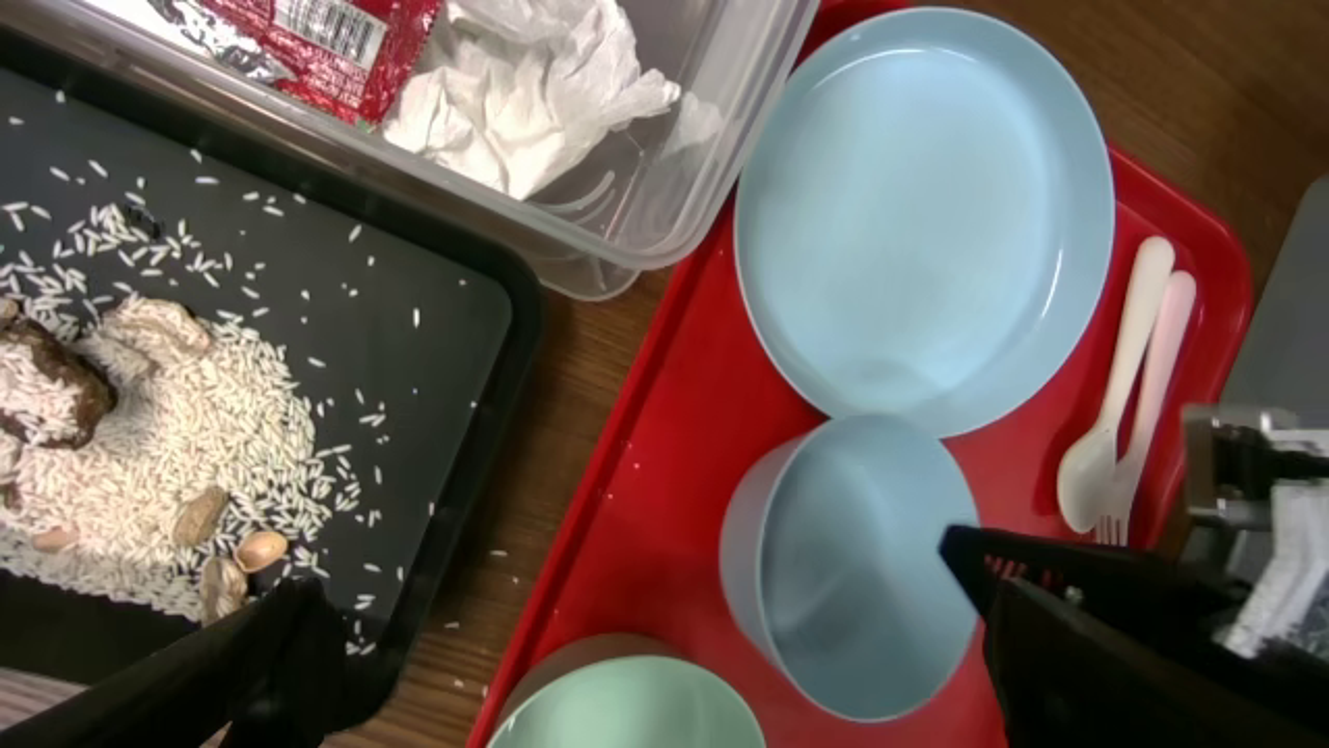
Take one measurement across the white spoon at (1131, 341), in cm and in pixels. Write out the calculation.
Actual size: about 15.5 cm
Edges: (1067, 523), (1167, 241)
Apparent size = sqrt((1167 - 1067)^2 + (523 - 241)^2) = 299 px
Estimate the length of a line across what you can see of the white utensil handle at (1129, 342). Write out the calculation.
Actual size: about 10.1 cm
Edges: (1105, 425), (1161, 238)
Apparent size = sqrt((1161 - 1105)^2 + (425 - 238)^2) = 195 px
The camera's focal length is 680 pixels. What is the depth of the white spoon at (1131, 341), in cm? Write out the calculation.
Distance from the camera = focal length * actual size / apparent size = 680 * 15.5 / 299 = 35.3 cm
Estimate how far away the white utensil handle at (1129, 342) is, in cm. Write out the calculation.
Distance from the camera = focal length * actual size / apparent size = 680 * 10.1 / 195 = 35.2 cm
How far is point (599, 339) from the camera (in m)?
0.288
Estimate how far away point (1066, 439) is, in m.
0.352
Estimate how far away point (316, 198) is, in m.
0.252
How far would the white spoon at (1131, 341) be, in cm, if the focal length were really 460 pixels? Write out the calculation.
Distance from the camera = focal length * actual size / apparent size = 460 * 15.5 / 299 = 23.8 cm
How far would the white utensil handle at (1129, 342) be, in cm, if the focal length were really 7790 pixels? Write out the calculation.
Distance from the camera = focal length * actual size / apparent size = 7790 * 10.1 / 195 = 403.5 cm
